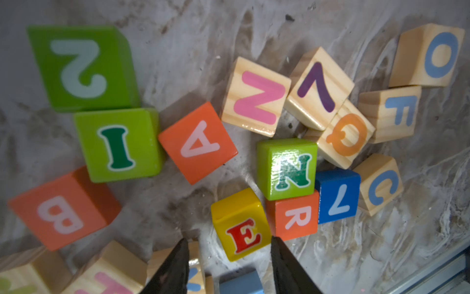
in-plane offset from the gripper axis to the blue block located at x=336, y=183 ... right by 6.6 cm and up by 2.5 cm
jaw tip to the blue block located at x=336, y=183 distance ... 7.4 cm
